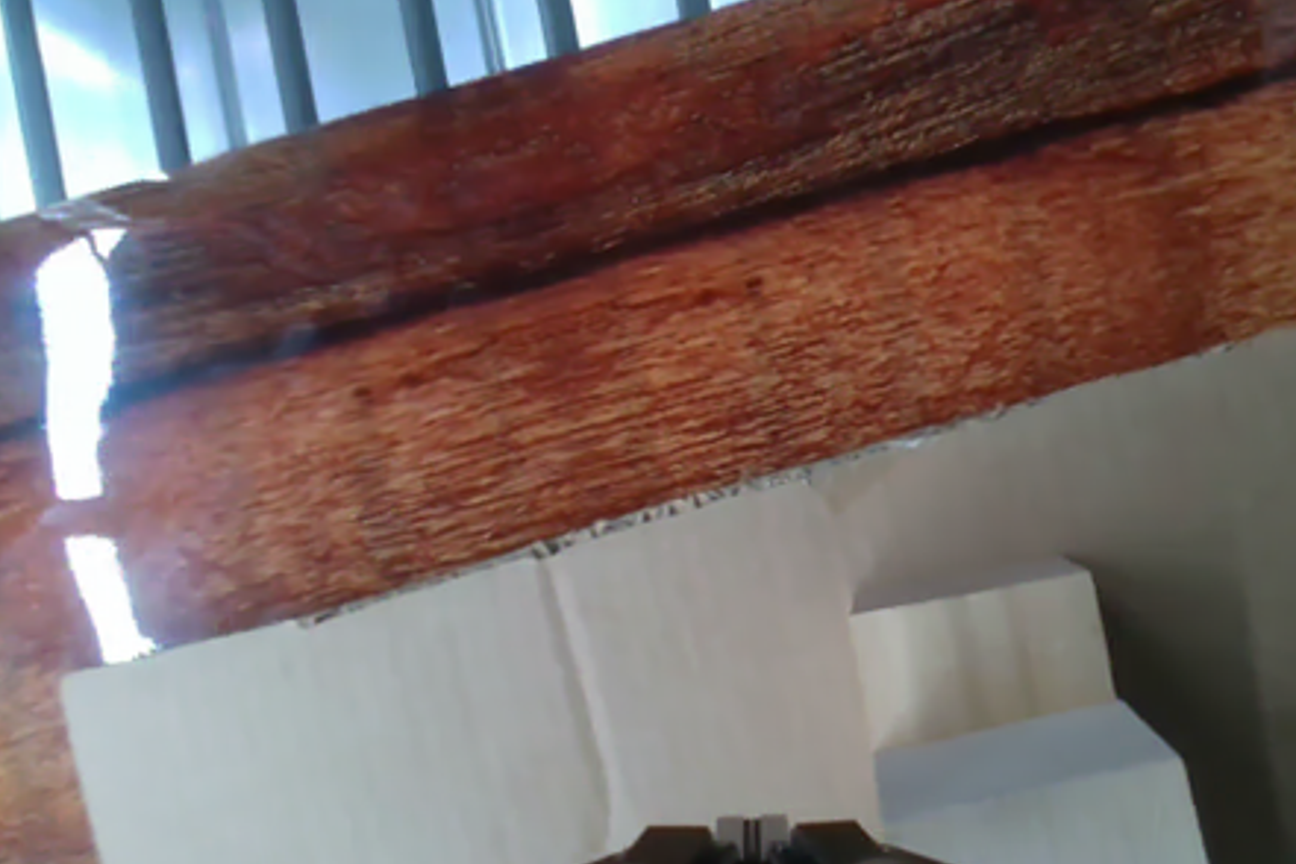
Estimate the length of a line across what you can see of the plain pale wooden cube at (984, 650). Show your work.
Actual size ≈ 5.6 cm
Edge pixels: (862, 673), (1099, 629)
Size in pixels = √((1099 − 862)² + (673 − 629)²) = 241 px
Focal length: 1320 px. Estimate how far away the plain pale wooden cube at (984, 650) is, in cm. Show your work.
Distance from the camera = focal length × actual size ÷ size in pixels = 1320 × 5.6 ÷ 241 = 30.7 cm
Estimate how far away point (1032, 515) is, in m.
0.373
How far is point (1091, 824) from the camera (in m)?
0.254
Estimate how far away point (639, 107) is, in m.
0.385
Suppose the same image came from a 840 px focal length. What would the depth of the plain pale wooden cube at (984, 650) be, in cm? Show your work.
Distance from the camera = focal length × actual size ÷ size in pixels = 840 × 5.6 ÷ 241 = 19.5 cm
